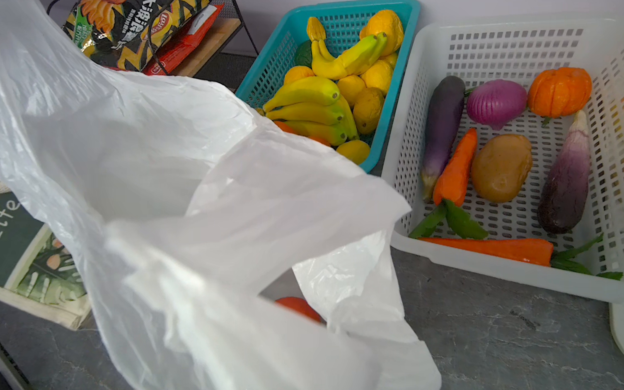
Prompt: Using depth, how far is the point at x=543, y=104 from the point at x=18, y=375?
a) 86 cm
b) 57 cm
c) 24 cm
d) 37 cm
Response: a

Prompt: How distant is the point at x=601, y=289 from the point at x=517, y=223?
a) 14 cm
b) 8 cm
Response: a

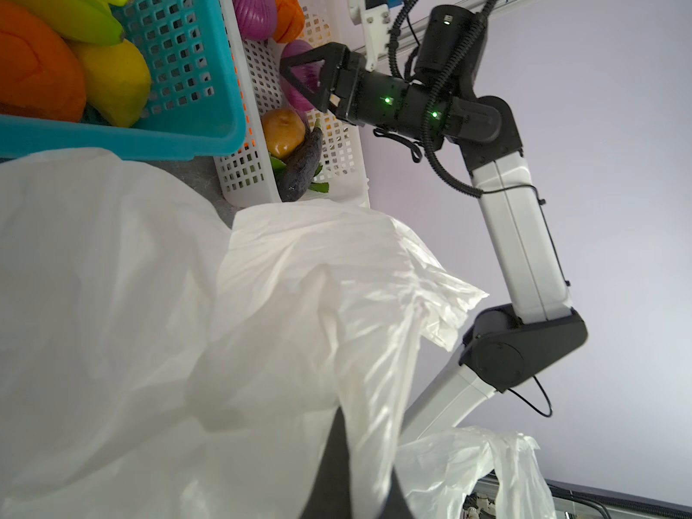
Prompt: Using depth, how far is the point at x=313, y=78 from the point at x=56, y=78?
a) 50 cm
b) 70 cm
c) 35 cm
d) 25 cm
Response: d

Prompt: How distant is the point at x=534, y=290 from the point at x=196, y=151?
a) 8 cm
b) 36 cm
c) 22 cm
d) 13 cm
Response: b

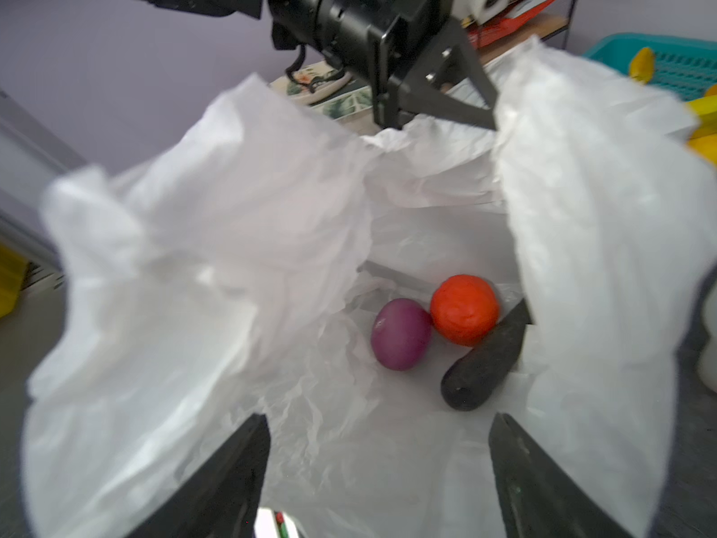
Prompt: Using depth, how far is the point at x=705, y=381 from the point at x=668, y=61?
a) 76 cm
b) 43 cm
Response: b

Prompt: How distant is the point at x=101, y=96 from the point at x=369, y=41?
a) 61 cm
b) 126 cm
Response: a

